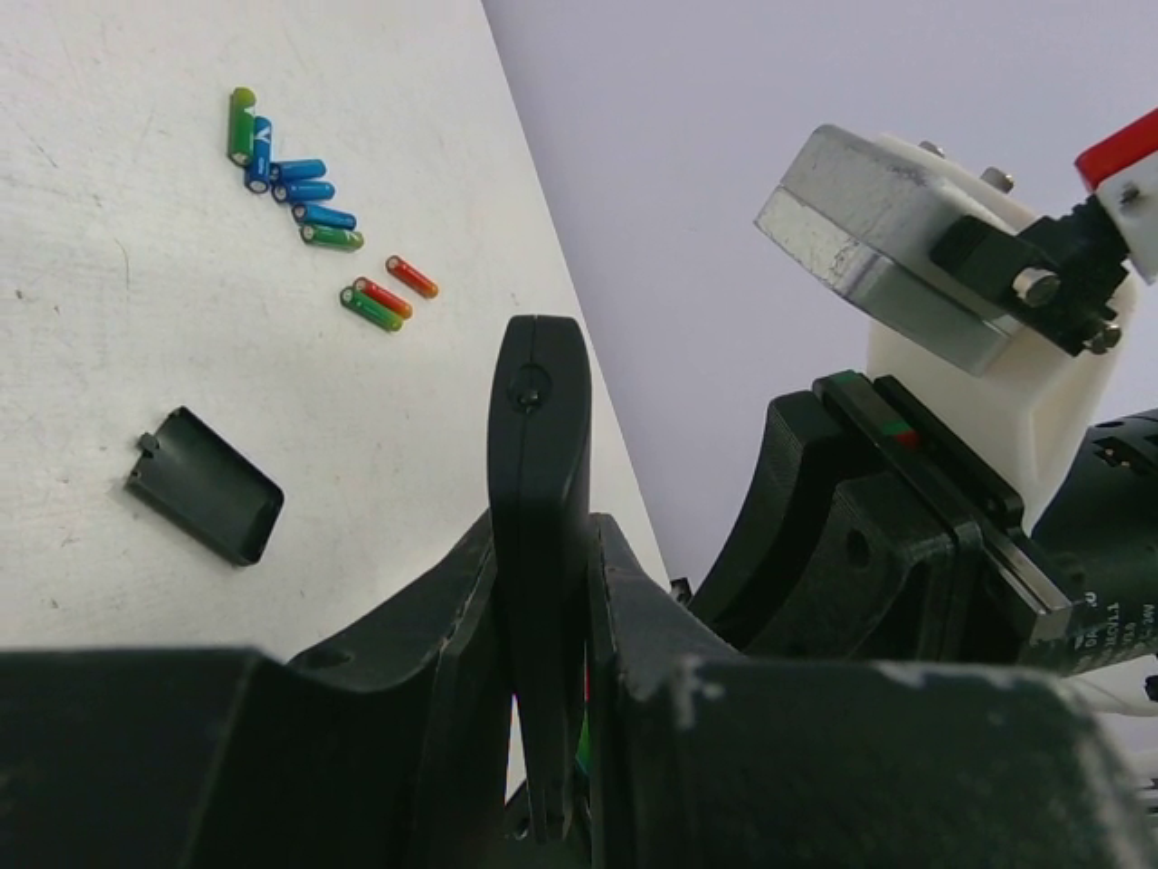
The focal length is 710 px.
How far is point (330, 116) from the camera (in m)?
0.43
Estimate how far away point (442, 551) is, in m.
0.40
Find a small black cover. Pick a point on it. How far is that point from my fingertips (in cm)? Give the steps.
Where the fingertips would meet: pixel (551, 524), depth ≈ 14.9 cm
Small black cover: pixel (190, 475), depth ≈ 26.1 cm
Forward = object depth − fingertip depth = 26.1 − 14.9 = 11.2 cm
Right of the fingertips ≈ -13.7 cm
Down from the fingertips ≈ -0.5 cm
Straight-line distance = √(forward² + right² + down²) = √(11.2² + (-13.7)² + (-0.5)²) = 17.7 cm
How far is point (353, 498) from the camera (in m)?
0.35
